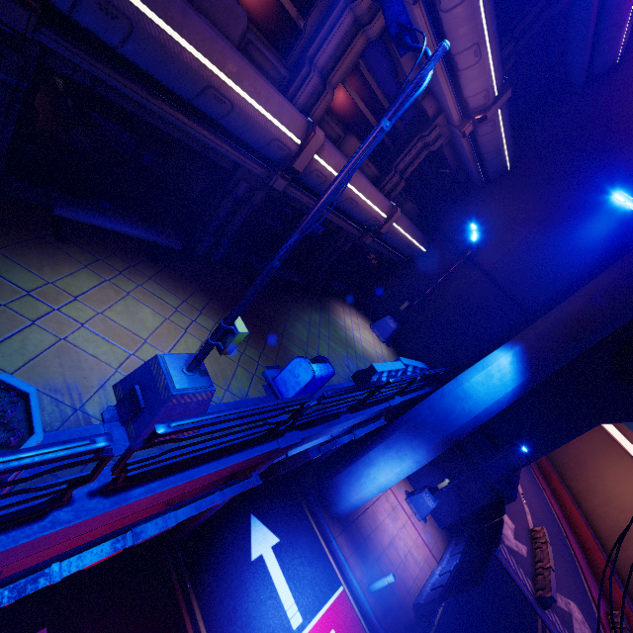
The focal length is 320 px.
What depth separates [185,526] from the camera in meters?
7.14

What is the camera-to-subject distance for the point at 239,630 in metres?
7.51

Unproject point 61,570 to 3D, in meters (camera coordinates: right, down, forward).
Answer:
(-2.43, 2.42, 3.02)

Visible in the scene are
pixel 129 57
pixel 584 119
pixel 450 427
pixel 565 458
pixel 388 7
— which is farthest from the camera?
pixel 565 458

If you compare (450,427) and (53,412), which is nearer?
(53,412)

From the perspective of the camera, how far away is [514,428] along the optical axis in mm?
14164

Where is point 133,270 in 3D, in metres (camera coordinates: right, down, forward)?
(-4.05, -1.02, 6.99)

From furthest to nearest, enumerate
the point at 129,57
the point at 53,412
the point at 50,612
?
the point at 50,612 > the point at 129,57 > the point at 53,412

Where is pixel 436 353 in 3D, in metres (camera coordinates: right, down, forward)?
(5.99, 1.85, 15.77)

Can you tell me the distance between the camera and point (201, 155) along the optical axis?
24.7 ft

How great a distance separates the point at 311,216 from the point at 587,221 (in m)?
14.5

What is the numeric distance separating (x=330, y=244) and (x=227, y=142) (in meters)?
6.13

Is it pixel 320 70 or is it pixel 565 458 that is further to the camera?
pixel 565 458

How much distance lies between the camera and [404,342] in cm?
1572

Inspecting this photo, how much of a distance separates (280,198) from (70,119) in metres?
5.16

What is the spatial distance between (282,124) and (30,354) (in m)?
6.12

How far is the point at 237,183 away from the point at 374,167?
16.5 feet

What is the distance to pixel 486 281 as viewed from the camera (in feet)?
46.1

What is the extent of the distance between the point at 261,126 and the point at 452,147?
9.02m

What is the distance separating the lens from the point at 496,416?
1462cm

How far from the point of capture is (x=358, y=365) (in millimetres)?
11375

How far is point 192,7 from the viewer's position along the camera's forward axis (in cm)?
486
